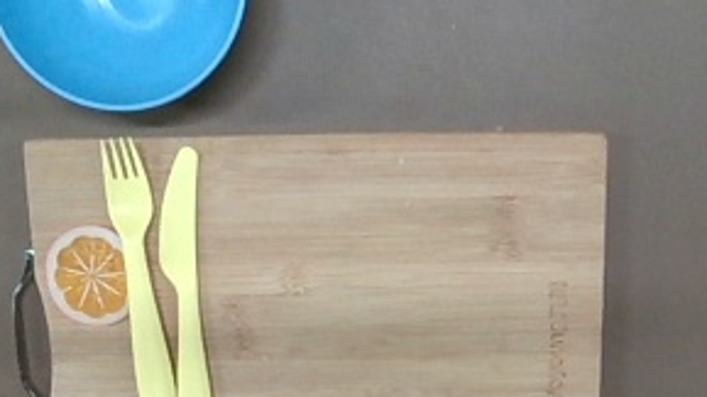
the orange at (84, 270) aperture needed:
45 mm
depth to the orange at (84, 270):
545 mm
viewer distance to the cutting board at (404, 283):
548 mm
